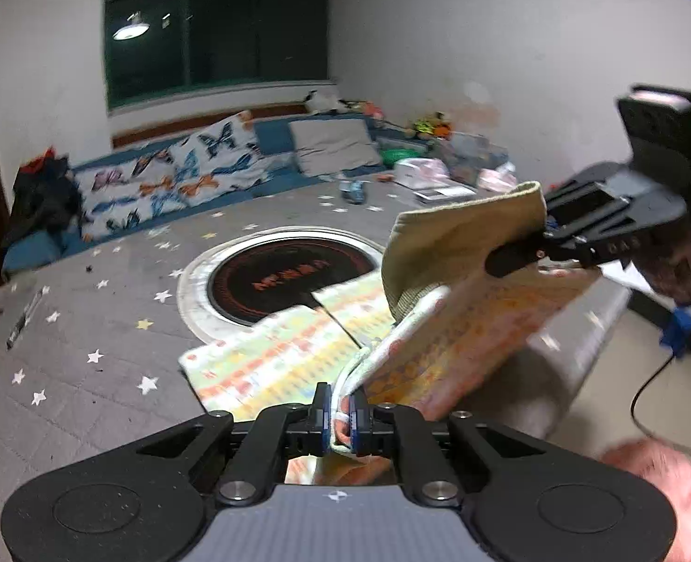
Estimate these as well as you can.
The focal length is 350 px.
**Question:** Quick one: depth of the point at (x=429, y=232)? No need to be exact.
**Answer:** 18 centimeters.

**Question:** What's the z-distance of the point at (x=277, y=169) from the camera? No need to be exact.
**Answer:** 221 centimeters.

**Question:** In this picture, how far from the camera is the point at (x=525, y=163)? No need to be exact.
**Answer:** 187 centimeters.

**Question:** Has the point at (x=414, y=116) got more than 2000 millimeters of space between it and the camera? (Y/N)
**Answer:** Y.

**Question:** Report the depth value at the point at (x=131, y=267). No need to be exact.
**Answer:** 48 centimeters.

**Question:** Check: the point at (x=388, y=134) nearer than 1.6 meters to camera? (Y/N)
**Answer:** N.

